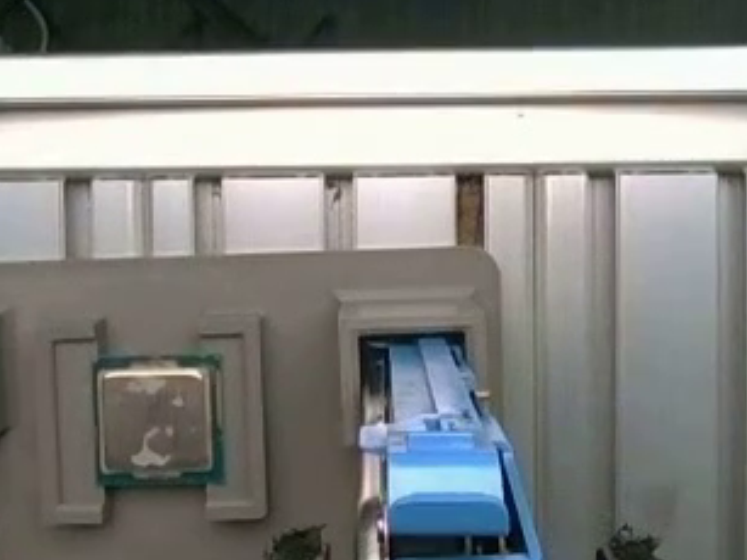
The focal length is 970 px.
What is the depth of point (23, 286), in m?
0.28
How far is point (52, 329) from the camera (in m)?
0.28
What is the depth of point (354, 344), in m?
0.26
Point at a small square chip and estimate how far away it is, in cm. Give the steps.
Pixel: (152, 400)
Edges: (156, 359), (156, 483)
Apparent size = 483 - 359 = 124 px
True size ~ 3.6 cm
Distance = focal length * true size / apparent size = 970 * 3.6 / 124 = 28.2 cm
